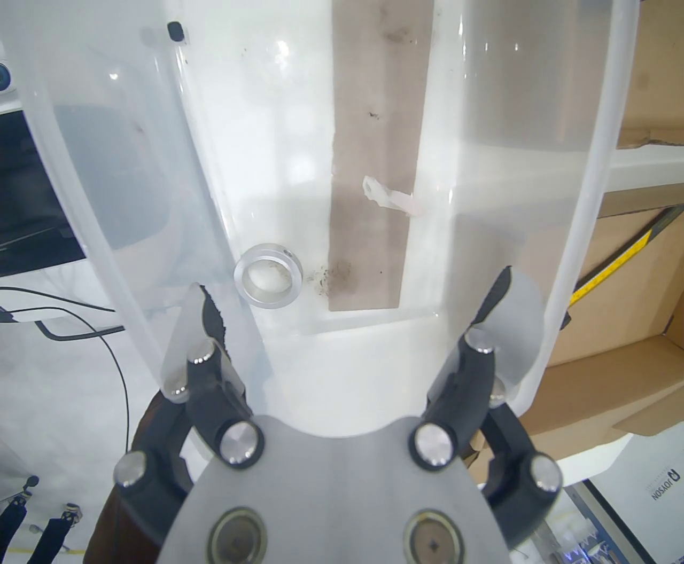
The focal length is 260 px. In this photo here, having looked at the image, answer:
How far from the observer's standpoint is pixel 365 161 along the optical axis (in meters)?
0.170

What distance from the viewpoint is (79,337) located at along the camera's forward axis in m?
0.962

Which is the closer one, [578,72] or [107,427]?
[578,72]

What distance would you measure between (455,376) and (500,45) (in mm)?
165

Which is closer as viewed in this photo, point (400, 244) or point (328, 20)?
point (328, 20)

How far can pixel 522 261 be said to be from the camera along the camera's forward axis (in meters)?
0.135

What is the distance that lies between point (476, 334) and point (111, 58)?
0.592 ft

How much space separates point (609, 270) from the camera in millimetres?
231

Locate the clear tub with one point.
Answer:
(583, 212)

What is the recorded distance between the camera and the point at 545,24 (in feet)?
0.315

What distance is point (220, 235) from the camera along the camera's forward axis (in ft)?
0.591

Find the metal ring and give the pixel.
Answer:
(270, 274)

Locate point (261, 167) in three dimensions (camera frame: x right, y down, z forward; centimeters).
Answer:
(-5.2, -6.8, 16.5)

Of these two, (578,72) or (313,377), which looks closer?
(578,72)

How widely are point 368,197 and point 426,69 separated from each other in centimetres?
8.3

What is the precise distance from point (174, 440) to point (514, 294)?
0.122m

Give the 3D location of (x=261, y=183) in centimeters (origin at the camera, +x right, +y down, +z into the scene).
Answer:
(-5.3, -5.9, 16.9)

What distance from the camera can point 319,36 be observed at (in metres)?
0.137

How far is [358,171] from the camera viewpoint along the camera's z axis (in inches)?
6.79
